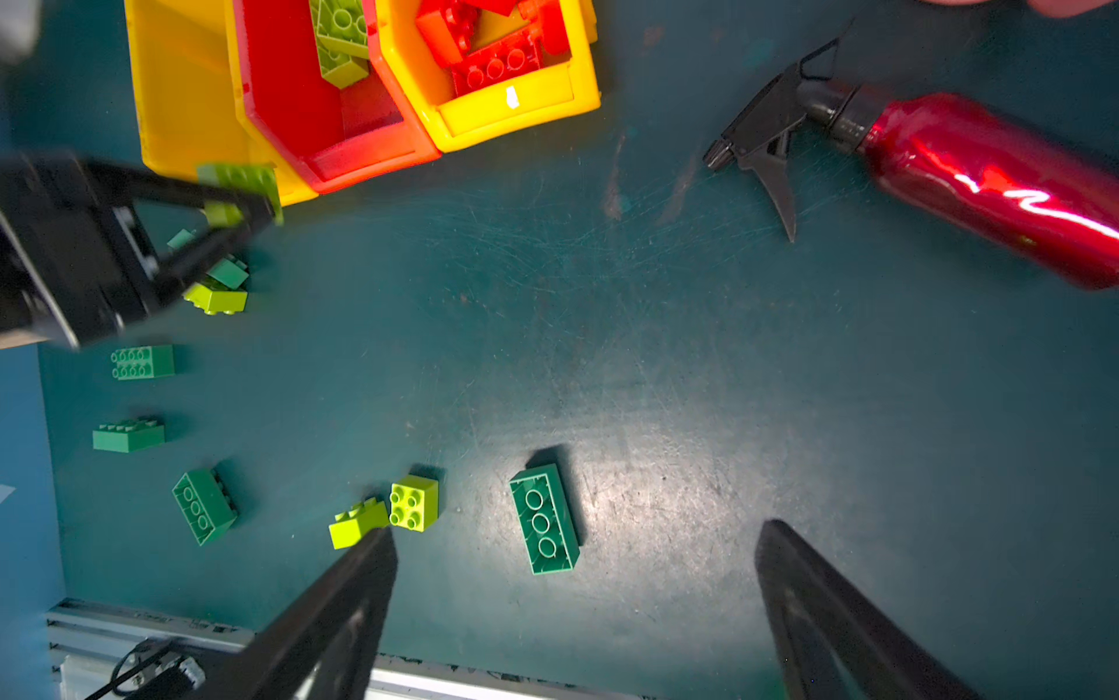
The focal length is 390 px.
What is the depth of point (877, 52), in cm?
22.5
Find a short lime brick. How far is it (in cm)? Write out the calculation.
Position in the image: (414, 497)
Edges: (390, 502), (437, 504)
Size in the image = sqrt((437 - 390)^2 + (504 - 502)^2) = 47 px
Real size: about 3.7 cm
Distance from the camera = focal length * real size / size in the image = 390 * 3.7 / 47 = 30.7 cm
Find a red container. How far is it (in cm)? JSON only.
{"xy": [355, 151], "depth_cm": 29.3}
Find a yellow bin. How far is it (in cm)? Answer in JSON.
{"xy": [192, 129], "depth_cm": 33.9}
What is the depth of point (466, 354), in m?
0.316
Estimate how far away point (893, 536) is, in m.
0.230
